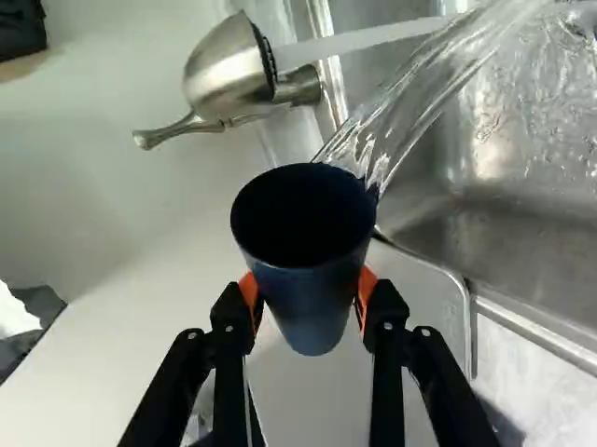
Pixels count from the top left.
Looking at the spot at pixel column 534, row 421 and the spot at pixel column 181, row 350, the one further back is the spot at pixel column 534, row 421.
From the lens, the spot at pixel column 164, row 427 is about 3.3 inches away.
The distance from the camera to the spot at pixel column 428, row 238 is 13.2 inches.
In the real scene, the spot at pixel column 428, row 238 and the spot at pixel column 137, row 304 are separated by 20.9 inches, point to point.
